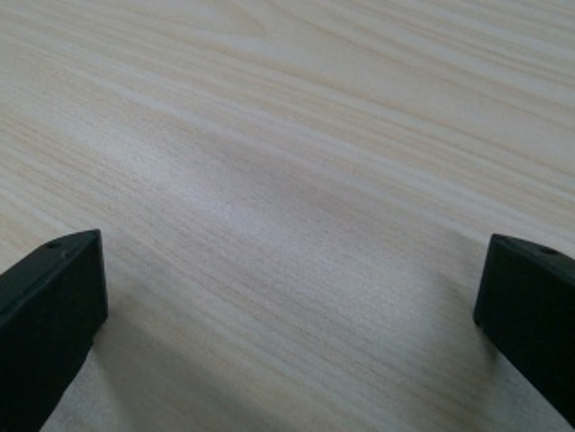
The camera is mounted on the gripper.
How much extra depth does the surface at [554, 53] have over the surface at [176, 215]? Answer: The surface at [554, 53] is 4.0 centimeters farther back.
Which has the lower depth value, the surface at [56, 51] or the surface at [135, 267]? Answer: The surface at [135, 267] is the nearer one.
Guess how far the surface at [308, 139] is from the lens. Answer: Looks like 12.5 centimeters.
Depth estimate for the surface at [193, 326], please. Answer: It's about 9.7 centimeters away.
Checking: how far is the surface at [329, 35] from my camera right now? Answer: Estimated at 14.7 centimeters.
